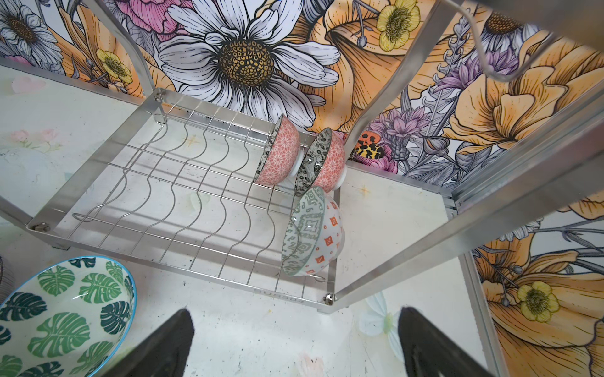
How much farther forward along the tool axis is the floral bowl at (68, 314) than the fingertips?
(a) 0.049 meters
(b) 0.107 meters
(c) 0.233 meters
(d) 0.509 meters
(b)
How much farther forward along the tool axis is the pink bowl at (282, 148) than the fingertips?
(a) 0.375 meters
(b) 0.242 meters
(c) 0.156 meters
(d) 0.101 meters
(b)
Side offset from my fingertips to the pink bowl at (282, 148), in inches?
Left 0.7 inches
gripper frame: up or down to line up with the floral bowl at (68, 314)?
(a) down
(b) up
(a)
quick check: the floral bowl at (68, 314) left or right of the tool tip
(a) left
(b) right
(a)
